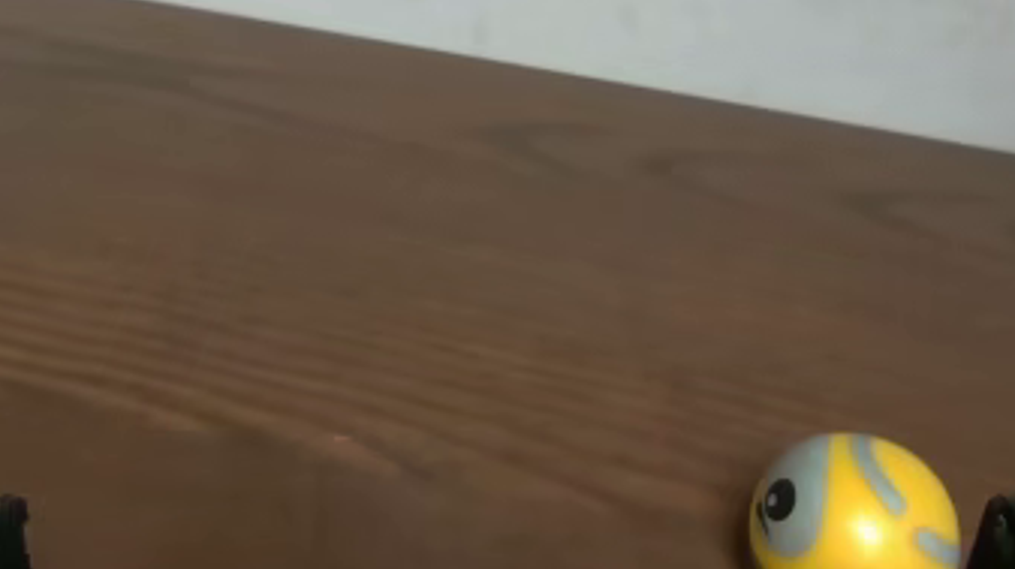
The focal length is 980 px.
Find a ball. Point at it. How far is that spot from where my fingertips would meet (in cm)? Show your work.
Where the fingertips would meet: pixel (476, 551), depth ≈ 9.5 cm
Ball: pixel (850, 516), depth ≈ 26.4 cm
Forward = object depth - fingertip depth = 26.4 - 9.5 = 16.9 cm
Right of the fingertips ≈ 10.0 cm
Down from the fingertips ≈ 5.1 cm
Total distance = √(forward² + right² + down²) = √(16.9² + 10.0² + 5.1²) = 20.3 cm
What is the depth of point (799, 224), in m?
0.497
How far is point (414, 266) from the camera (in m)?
0.425
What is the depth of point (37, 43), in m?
0.564
